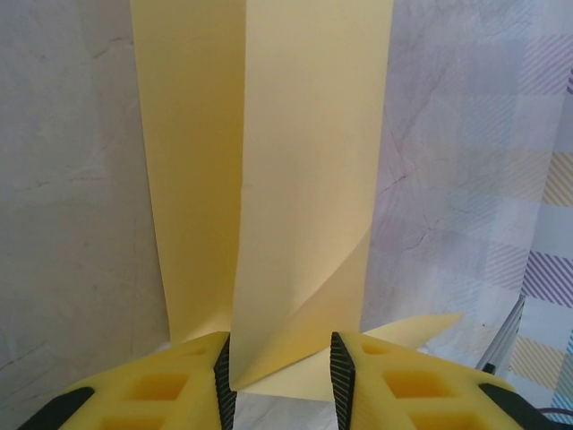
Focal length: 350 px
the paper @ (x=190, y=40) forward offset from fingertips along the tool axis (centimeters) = 2.3
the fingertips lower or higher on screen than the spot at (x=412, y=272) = lower
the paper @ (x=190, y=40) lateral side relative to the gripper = left
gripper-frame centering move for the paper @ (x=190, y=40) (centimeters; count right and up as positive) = (-2.2, 7.3)
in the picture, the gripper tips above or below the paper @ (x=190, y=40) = below
